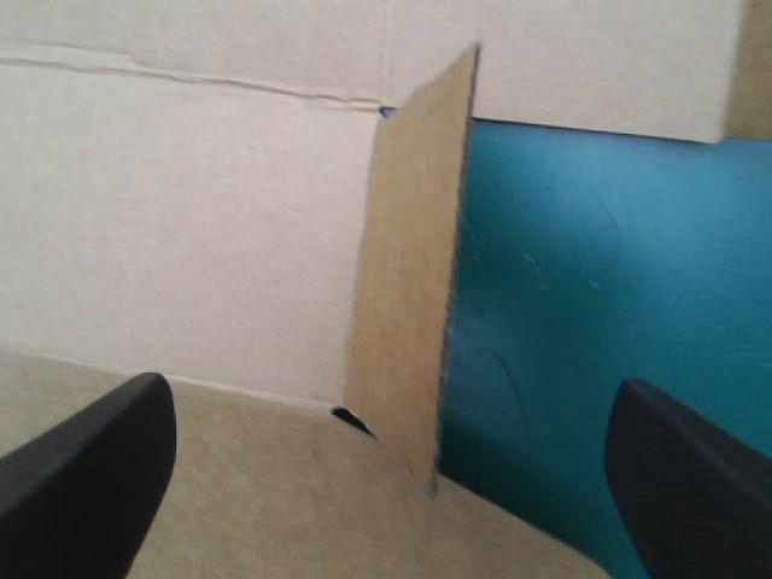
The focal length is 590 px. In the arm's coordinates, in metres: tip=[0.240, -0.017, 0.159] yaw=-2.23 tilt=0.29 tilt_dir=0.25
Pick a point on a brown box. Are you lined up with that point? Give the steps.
Brown box: pixel (182, 205)
Going straight down, the gripper lands at: (443, 314)
Error right in the picture ≈ -0.095 m
Error up in the picture ≈ 0.033 m
Picture right, in the arm's axes = (cos(yaw), sin(yaw)) = (cos(-2.23), sin(-2.23)) = (-0.612, -0.790)
Picture up, in the arm's axes = (-sin(yaw), cos(yaw)) = (0.790, -0.612)
Move = error right × picture right + error up × picture up = -0.095 × (-0.612, -0.790) + 0.033 × (0.790, -0.612) = (0.084, 0.055) m
Target = tip + move = (0.240, -0.017) + (0.084, 0.055) = (0.324, 0.038) m
Length of the move = √(0.084² + 0.055²) = 0.100 m
Lined up (within 0.02 m)? 0.100 ≥ 0.02, so no
